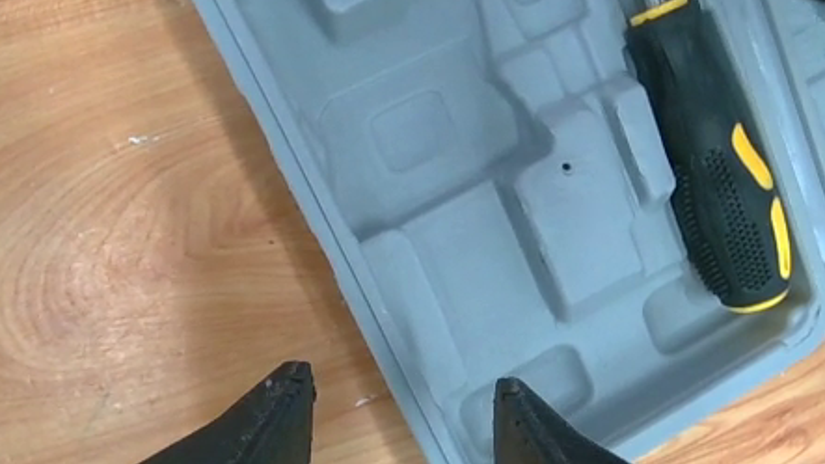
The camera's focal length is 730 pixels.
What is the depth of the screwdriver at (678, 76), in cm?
18.3
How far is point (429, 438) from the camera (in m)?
0.18
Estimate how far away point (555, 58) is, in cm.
18.7
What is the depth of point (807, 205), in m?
0.19
